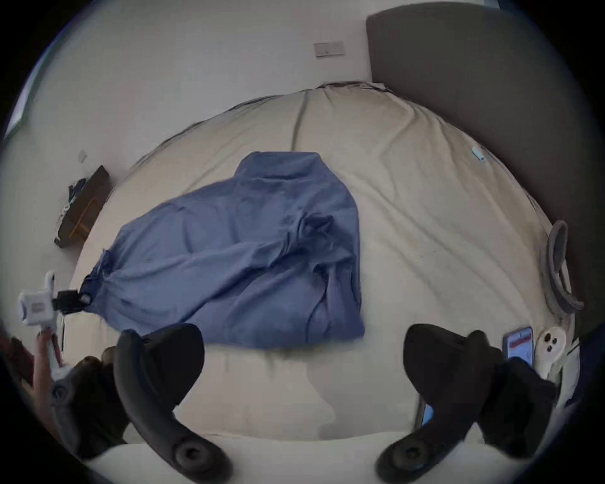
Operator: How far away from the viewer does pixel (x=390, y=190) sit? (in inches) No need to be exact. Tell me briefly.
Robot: The depth is 11 in.
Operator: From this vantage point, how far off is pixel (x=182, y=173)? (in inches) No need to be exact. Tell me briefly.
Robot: Maybe 19 in.
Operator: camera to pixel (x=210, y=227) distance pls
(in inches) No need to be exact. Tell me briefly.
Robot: It's 12 in away.
